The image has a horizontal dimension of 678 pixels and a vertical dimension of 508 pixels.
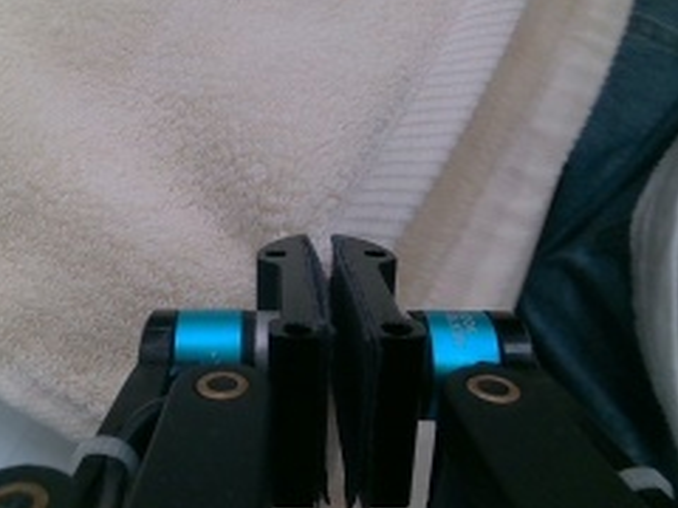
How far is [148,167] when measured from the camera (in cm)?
16.0

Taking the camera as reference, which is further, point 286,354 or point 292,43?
point 292,43

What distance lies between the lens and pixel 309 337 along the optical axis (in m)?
0.080

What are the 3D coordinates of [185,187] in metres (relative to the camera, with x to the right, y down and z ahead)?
(-0.041, -0.018, 0.159)

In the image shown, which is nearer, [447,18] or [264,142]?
[264,142]

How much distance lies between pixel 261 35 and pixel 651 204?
15.4 cm

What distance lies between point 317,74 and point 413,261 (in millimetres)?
65

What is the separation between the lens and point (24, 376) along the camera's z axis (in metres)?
0.118

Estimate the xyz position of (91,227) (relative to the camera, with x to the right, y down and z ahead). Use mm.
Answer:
(-61, -7, 146)

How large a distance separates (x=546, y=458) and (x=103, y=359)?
3.74 inches

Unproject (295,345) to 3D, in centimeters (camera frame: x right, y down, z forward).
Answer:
(-0.6, 1.2, 8.0)

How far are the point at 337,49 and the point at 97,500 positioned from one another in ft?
0.522

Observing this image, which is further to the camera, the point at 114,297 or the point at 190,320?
the point at 114,297

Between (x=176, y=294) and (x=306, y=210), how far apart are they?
43 mm

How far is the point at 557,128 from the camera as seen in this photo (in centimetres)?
19.2

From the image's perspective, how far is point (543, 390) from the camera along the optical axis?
0.073m

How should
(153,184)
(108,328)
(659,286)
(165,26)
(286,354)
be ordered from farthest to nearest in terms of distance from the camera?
(659,286), (165,26), (153,184), (108,328), (286,354)

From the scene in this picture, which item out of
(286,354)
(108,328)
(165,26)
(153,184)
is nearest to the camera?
(286,354)

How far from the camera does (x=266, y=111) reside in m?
0.174

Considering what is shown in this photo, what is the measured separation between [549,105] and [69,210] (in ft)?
0.470

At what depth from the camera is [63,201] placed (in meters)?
0.149

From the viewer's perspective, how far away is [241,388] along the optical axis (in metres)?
0.070

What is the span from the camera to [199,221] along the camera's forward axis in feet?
0.511
